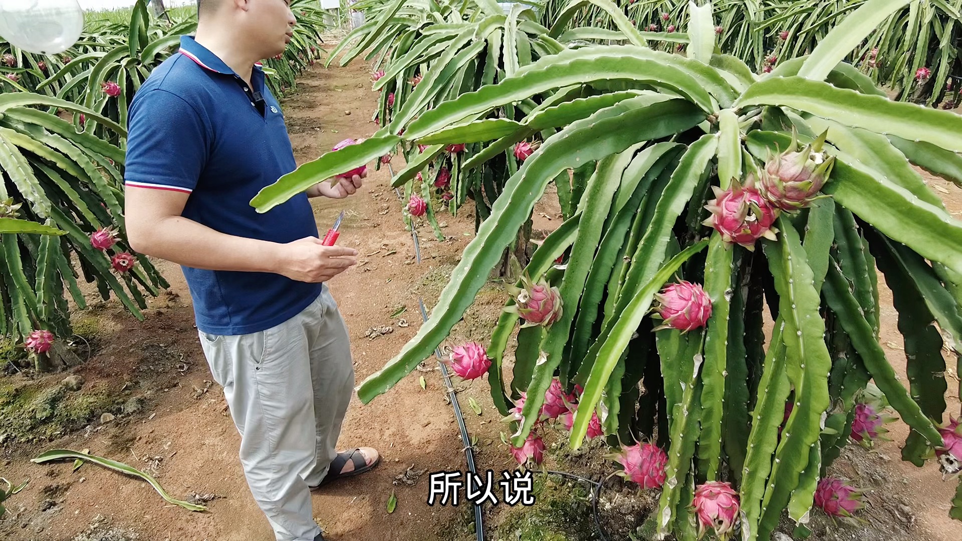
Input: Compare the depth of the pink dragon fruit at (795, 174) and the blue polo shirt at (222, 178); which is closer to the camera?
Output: the pink dragon fruit
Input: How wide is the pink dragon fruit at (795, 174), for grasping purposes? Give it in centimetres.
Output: 10 centimetres
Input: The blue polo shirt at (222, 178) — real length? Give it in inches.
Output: 25 inches
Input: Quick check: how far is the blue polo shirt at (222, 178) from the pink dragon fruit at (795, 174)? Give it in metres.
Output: 1.11 metres
